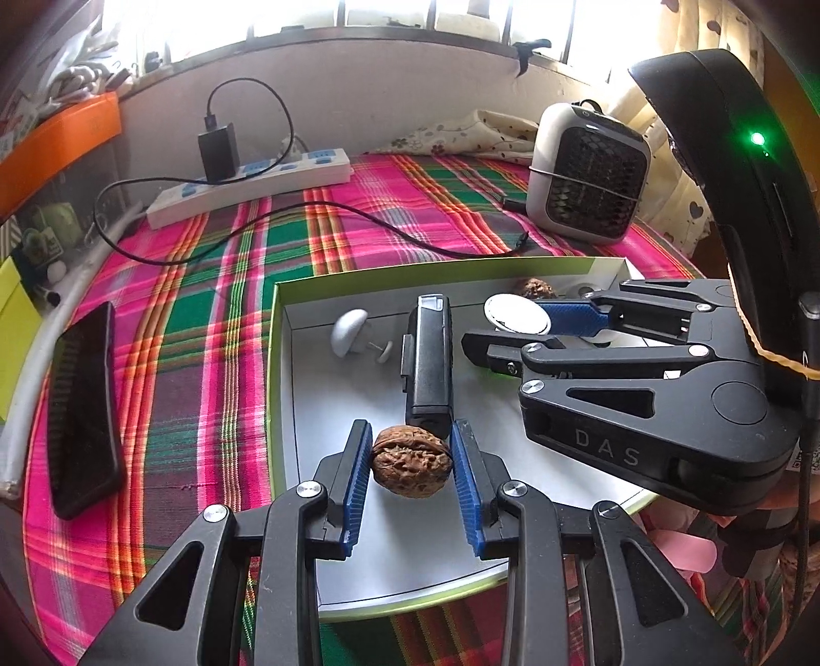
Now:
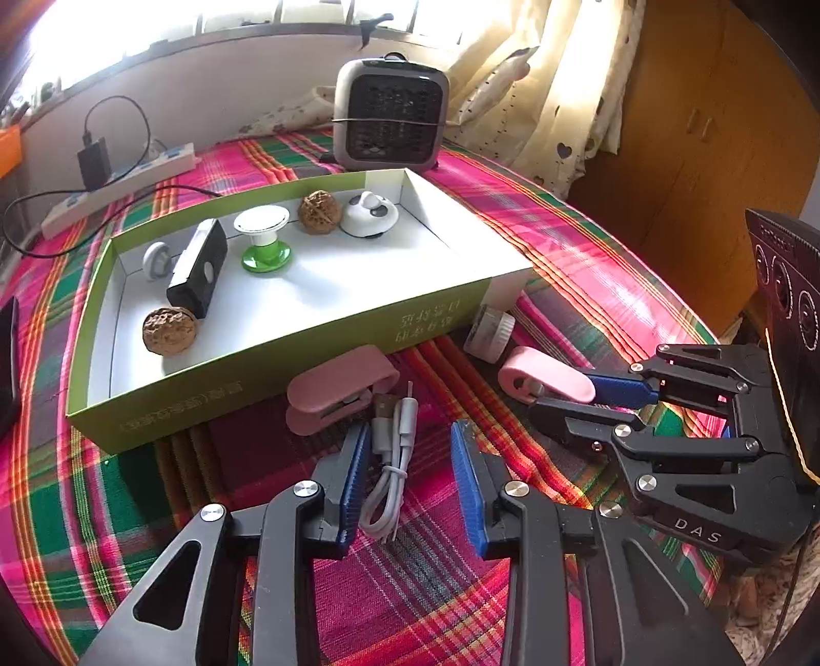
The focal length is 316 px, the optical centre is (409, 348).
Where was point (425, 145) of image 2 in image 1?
[622, 220]
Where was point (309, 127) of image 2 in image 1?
[470, 153]
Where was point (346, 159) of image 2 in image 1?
[541, 217]
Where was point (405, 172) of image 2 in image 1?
[625, 262]
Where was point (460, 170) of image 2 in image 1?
[636, 245]
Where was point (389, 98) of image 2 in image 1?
[597, 160]
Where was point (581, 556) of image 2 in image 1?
on the gripper
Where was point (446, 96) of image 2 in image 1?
[647, 169]
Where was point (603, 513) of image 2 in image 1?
on the gripper
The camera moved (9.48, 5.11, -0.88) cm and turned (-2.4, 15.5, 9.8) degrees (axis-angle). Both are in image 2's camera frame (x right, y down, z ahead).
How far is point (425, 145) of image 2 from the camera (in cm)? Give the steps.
Match in image 1: (622, 220)
Lens distortion: too large to triangulate
Depth ≈ 28.3 cm
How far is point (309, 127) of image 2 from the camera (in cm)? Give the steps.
Match in image 1: (470, 153)
Lens distortion: too large to triangulate
Depth ≈ 41.8 cm
